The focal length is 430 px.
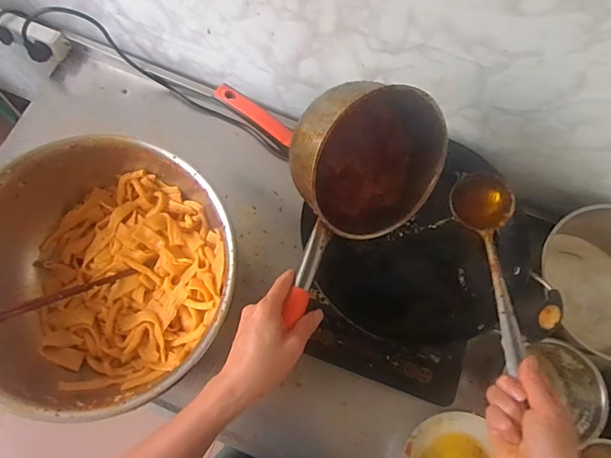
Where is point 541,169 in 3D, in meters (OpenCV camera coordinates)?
(0.356, -0.090, 0.670)

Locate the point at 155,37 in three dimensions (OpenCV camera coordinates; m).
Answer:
(-0.262, -0.333, 0.739)

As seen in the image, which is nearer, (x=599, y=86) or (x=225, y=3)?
(x=599, y=86)

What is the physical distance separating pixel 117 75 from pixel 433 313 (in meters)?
0.721

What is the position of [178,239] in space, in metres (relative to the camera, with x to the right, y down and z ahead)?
(-0.205, 0.017, 0.687)

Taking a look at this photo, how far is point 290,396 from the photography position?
0.702m

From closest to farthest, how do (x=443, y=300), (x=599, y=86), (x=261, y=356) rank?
1. (x=261, y=356)
2. (x=599, y=86)
3. (x=443, y=300)

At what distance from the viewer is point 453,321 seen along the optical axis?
2.066 feet

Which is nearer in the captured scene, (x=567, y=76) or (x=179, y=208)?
(x=567, y=76)

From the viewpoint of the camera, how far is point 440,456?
69.0 cm

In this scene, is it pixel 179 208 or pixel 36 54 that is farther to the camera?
pixel 36 54

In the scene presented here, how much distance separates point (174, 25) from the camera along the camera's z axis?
2.257 ft

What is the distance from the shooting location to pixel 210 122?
82.4 cm

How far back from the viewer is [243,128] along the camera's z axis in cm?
82.5

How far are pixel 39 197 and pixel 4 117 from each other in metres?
0.554

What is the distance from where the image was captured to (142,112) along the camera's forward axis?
2.732ft

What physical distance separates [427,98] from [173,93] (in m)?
0.546

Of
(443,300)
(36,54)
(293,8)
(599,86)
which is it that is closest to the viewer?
(599,86)

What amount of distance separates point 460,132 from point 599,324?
0.417 metres

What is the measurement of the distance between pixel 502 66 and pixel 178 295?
53.5cm

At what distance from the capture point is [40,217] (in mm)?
671

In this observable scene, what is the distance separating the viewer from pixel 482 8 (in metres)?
0.468

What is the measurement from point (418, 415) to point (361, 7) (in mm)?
612
